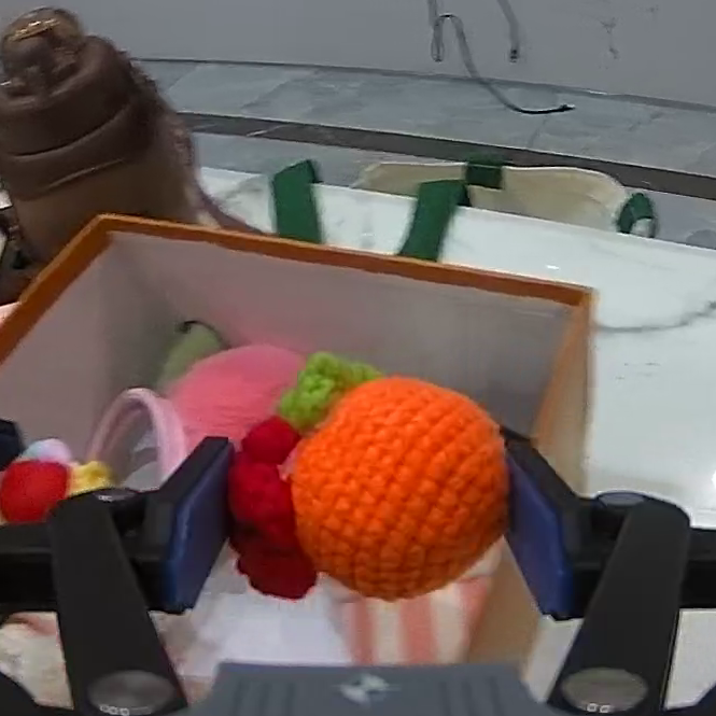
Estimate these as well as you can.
Would the left-right distance between the brown bottle seen at (87, 138) and the orange knitted fruit seen at (404, 478) start shrinking if the brown bottle seen at (87, 138) rolled toward the left of the picture? no
Taking image rows numbered from the top, is the row of the orange knitted fruit seen at (404, 478) minus the row of the brown bottle seen at (87, 138) negative or positive? positive
Which direction, as seen by the camera, would carry the orange knitted fruit seen at (404, 478) toward the brown bottle seen at (87, 138) rather than away from it: right or left? left
A robot ignoring depth compares the image sizes of the brown bottle seen at (87, 138) and the orange knitted fruit seen at (404, 478). Would it underestimate or overestimate the true size of the brown bottle seen at (87, 138) relative to the orange knitted fruit seen at (404, 478)? underestimate
